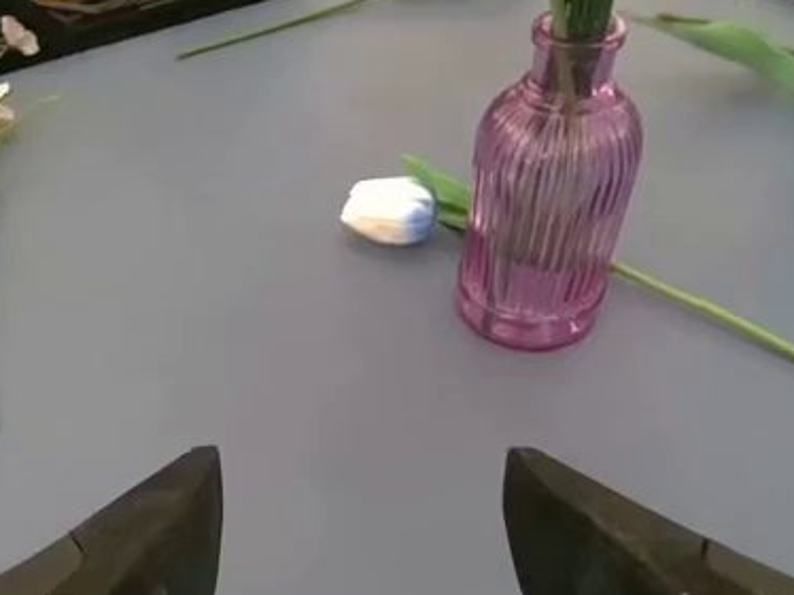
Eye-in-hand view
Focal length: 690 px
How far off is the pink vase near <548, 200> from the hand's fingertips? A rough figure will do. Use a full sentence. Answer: The straight-line distance between the gripper tips and the pink vase near <548, 200> is 17 centimeters.
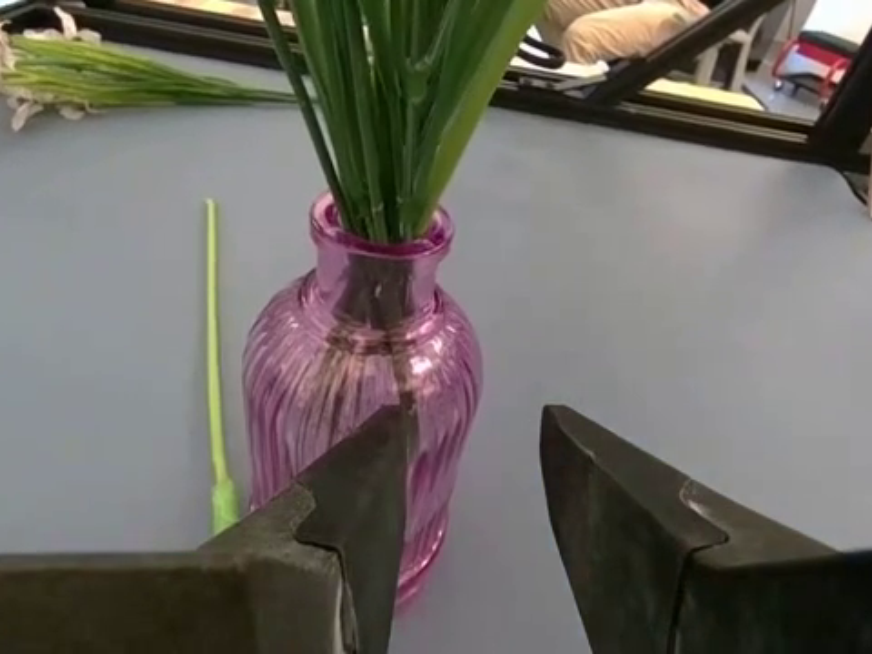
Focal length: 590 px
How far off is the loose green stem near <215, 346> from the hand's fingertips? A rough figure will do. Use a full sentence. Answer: The straight-line distance between the gripper tips and the loose green stem near <215, 346> is 19 centimeters.
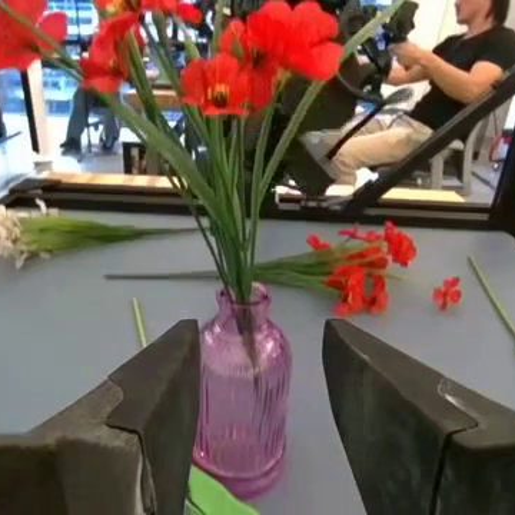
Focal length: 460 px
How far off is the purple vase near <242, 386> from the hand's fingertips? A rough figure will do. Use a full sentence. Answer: The straight-line distance between the gripper tips and the purple vase near <242, 386> is 15 centimeters.
